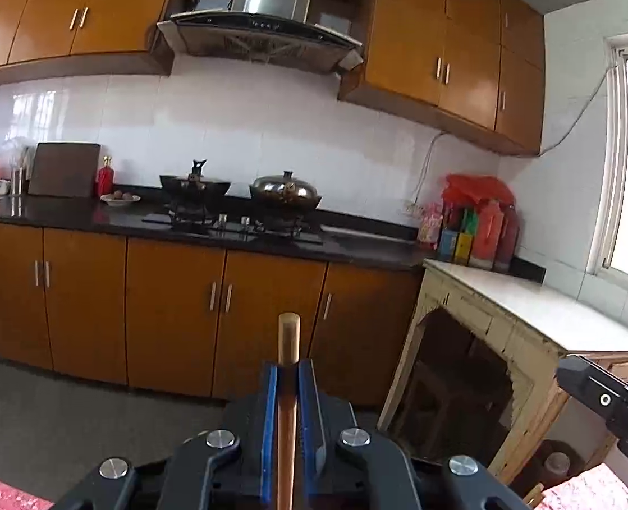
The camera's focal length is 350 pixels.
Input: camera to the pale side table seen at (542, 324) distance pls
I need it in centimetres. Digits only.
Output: 76.0
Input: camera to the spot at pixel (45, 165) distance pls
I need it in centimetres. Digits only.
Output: 141.3
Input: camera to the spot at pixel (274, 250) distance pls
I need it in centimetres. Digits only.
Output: 127.0
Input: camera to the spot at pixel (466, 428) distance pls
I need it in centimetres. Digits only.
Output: 115.1
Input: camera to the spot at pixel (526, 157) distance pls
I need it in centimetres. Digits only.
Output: 176.4
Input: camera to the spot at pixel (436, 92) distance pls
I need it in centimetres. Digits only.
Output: 144.9
